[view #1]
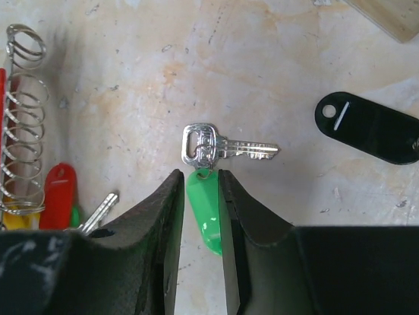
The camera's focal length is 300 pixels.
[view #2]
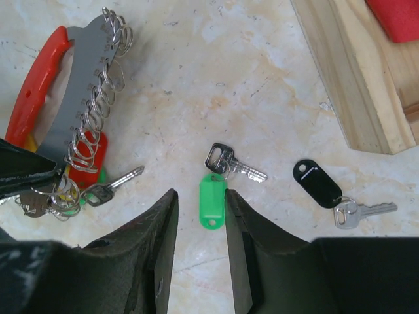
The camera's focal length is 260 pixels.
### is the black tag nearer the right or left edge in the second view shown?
right

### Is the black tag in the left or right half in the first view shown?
right

